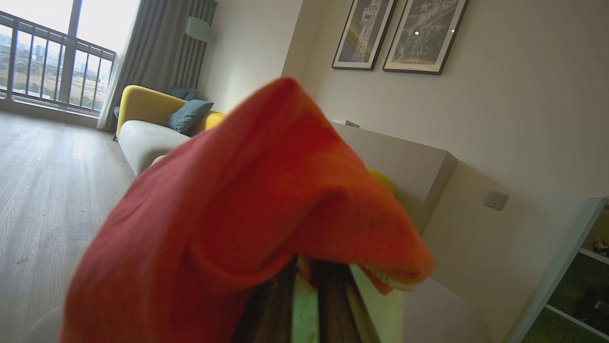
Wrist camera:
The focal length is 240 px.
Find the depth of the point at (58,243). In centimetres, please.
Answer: 88.8 cm
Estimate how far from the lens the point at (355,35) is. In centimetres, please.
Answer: 173.4 cm
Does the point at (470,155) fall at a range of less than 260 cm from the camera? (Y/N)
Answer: Y
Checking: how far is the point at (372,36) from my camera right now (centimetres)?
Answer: 163.6 cm
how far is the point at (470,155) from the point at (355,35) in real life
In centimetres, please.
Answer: 118.6 cm
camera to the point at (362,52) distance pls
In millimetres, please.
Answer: 1677 mm
